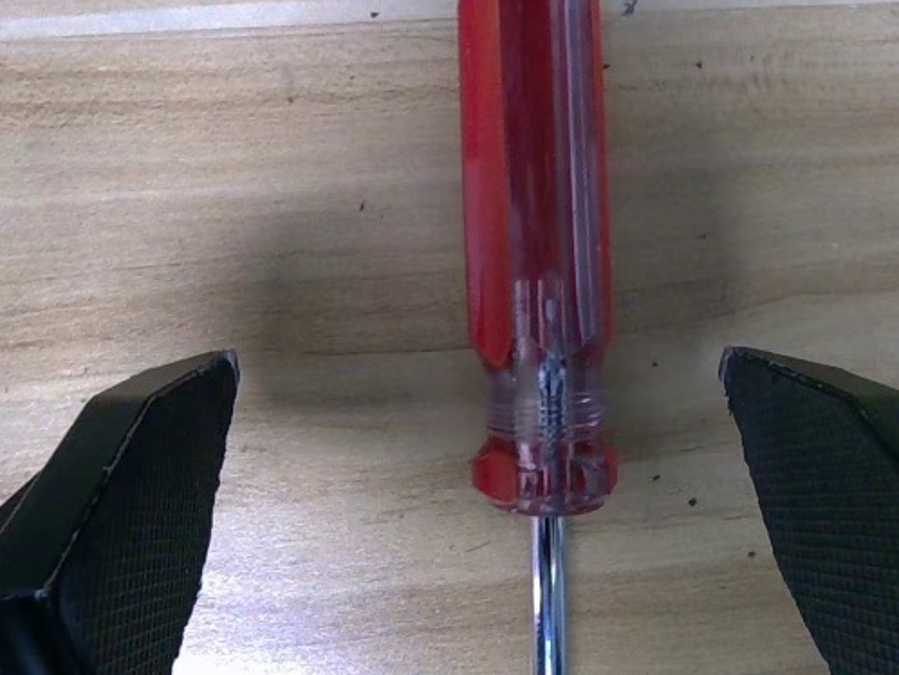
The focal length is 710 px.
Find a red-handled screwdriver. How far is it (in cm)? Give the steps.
Position in the image: (542, 289)
Opposite edges: (473, 342), (606, 338)
Size in pixels = √((606 − 473)² + (342 − 338)²) = 133 px
Real size ≈ 2.0 cm
Depth = focal length × real size ÷ size in pixels = 710 × 2.0 ÷ 133 = 10.7 cm
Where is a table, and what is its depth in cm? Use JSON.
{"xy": [111, 147], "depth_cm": 11.9}
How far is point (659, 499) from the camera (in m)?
0.121
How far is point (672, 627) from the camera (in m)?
0.121
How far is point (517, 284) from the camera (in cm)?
10.5
